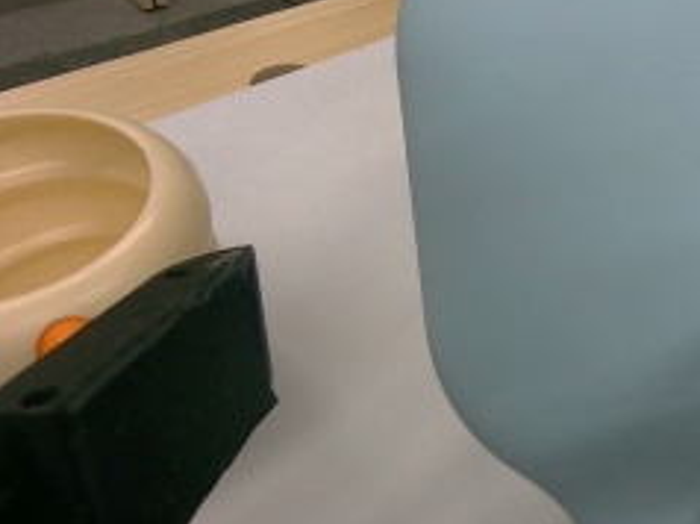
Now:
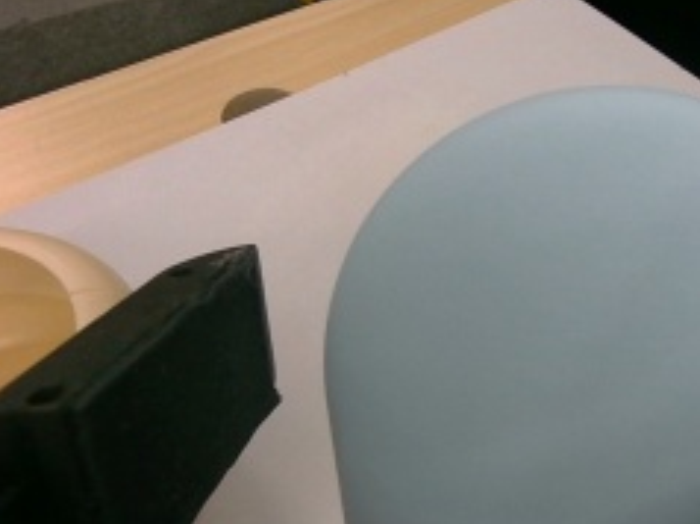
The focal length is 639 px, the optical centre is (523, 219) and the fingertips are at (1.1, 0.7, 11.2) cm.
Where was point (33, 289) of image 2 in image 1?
[109, 173]
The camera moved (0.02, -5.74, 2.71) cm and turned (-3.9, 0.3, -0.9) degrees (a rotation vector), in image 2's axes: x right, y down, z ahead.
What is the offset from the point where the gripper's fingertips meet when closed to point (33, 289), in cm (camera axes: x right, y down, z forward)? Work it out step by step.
Same point in image 1: (109, 173)
Lens distortion: small
Without the rotation = (109, 173) rotated by (3.9, -0.3, 0.9) degrees = (102, 122)
Parallax in y = 122 - 289 = -167 px
Pixels from centre = 122 - 219 = -97 px
Depth = (focal length * move down - pixels from centre * move ahead) / parallax = (639 * (-5.74) - (-97) * 2.71) / (-167) = (-3667.86 - (-262.87)) / (-167) = -3404.99 / (-167) = 20.4 cm
Right of the camera ≈ -15.8 cm
Down from the camera ≈ 2.3 cm
From the fingertips = (right, down, depth) - fingertips = (-15.8, 2.3, 20.4) - (1.1, 0.7, 11.2) = (-16.9, 1.6, 9.2) cm
Between the fingers? no
